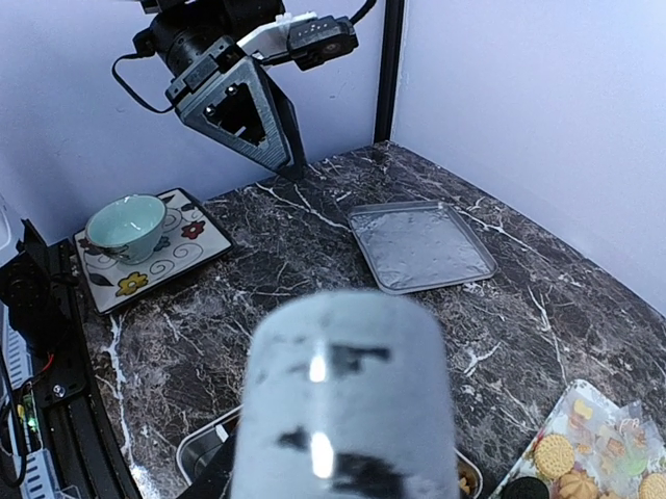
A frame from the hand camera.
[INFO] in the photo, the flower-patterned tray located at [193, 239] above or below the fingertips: Above.
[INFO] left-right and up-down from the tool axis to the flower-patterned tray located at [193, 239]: Left: 191 millimeters, then down: 112 millimeters.
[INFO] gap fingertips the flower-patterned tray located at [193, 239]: 447 millimeters.
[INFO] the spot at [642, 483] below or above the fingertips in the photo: Below.
